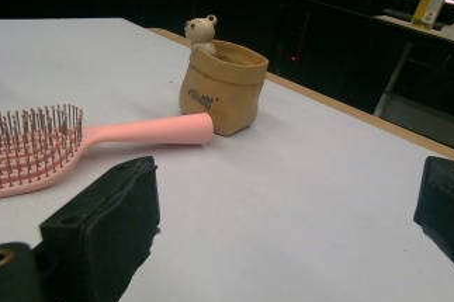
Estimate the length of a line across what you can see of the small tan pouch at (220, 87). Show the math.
True span ~ 7.6 cm
Opposite edges: (185, 77), (258, 98)
Apparent span = sqrt((258 - 185)**2 + (98 - 77)**2) = 76 px
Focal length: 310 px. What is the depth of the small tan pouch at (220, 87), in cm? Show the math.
Distance = focal length * true span / apparent span = 310 * 7.6 / 76 = 31.0 cm
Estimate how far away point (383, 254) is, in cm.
22.0
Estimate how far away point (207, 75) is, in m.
0.290
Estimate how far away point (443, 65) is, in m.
1.526
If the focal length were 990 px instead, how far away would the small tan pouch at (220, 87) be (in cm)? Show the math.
Distance = focal length * true span / apparent span = 990 * 7.6 / 76 = 99.0 cm
